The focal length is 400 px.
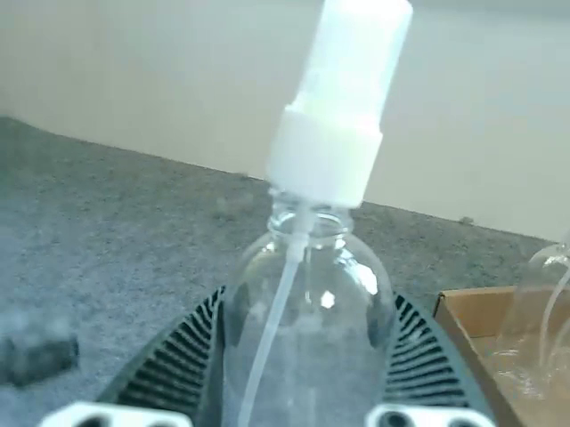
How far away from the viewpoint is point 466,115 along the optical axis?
14.98 inches

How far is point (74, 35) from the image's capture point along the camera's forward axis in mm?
510

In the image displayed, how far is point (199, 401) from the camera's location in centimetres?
7.9

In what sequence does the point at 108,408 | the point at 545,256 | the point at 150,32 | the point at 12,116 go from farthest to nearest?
the point at 12,116, the point at 150,32, the point at 545,256, the point at 108,408

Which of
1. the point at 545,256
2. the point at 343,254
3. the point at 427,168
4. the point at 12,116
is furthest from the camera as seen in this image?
the point at 12,116

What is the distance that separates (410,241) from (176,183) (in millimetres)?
271

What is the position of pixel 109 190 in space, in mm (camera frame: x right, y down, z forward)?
(-206, -26, 447)

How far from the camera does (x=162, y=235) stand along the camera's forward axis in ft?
1.233

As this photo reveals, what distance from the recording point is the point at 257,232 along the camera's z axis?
0.388 meters

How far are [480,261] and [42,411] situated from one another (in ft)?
1.125

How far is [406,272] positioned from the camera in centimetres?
34.3

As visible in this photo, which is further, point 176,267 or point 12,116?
point 12,116

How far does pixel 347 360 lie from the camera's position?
0.093m

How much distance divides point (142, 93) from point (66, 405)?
392mm

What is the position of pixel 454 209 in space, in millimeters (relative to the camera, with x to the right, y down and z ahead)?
(167, -5, 422)

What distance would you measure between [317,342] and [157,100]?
0.482 meters

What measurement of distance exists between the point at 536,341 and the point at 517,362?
0.027 metres

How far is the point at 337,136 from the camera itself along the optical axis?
0.255 ft

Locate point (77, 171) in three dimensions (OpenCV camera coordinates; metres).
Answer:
(-0.263, -0.051, 0.486)

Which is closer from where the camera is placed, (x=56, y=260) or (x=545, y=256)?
(x=545, y=256)

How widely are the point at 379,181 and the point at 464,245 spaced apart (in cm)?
11.1

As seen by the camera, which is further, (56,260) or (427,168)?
(427,168)

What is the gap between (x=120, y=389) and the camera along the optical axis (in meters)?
0.074
